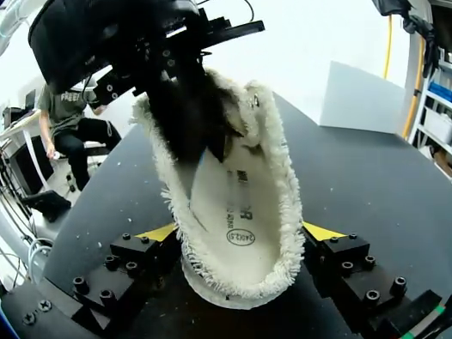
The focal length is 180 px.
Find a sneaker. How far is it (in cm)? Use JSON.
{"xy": [254, 261], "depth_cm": 8.8}
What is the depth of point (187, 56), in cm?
9.6
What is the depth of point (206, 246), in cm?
8.9
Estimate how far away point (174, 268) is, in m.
0.104
